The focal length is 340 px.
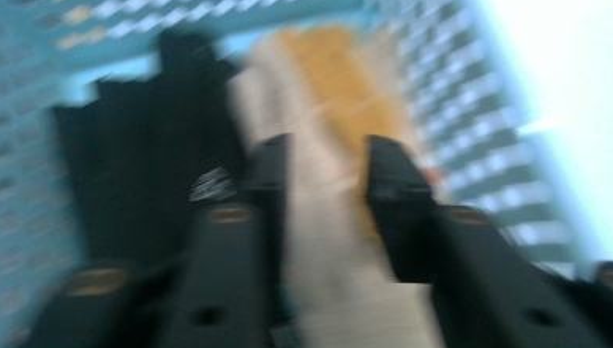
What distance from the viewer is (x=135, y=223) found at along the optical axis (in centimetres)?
14.8

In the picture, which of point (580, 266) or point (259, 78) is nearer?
point (580, 266)

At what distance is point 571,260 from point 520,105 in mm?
57

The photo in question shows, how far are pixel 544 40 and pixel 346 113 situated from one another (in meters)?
0.17

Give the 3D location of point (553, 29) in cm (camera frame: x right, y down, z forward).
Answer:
(17.1, -10.0, 23.4)

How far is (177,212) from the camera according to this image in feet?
0.49

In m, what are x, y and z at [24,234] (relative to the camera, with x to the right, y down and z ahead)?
(-0.120, 0.026, 0.145)

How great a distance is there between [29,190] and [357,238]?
149mm

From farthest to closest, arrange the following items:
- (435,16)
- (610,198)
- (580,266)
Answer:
(610,198) > (435,16) > (580,266)

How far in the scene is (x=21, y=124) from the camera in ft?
0.53

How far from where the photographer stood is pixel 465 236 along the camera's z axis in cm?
7.2

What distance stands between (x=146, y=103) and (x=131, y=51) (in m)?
0.07

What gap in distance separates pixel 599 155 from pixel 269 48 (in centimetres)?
21.2

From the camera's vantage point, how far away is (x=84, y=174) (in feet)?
0.51

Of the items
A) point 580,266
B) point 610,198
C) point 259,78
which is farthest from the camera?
point 610,198

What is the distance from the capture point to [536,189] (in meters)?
0.12

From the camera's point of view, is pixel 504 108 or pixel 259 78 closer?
pixel 504 108

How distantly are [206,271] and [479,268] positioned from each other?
5.0cm

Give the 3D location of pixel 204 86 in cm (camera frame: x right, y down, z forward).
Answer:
(-5.3, -4.5, 17.7)

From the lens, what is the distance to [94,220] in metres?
0.15

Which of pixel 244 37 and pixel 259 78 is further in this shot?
pixel 244 37

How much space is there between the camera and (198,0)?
0.627 feet

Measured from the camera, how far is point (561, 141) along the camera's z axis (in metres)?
0.21
